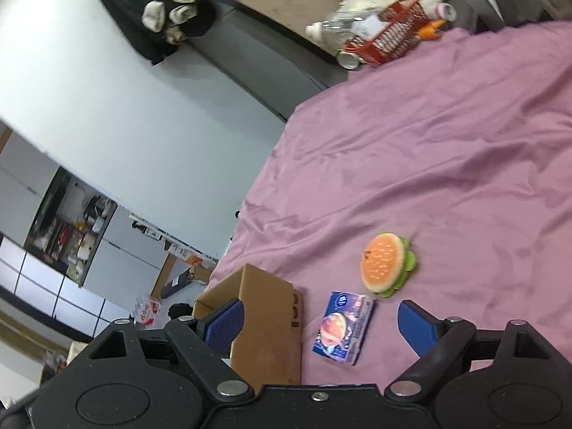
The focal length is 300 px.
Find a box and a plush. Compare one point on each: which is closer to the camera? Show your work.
Box: pixel (264, 320), depth ≈ 32.0 cm
Plush: pixel (385, 264), depth ≈ 27.0 cm
Compare the depths: 27.0 < 32.0
Answer: plush
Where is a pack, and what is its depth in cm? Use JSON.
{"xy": [343, 327], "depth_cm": 28.0}
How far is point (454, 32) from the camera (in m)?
0.430
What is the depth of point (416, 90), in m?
0.413
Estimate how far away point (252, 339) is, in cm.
29.5
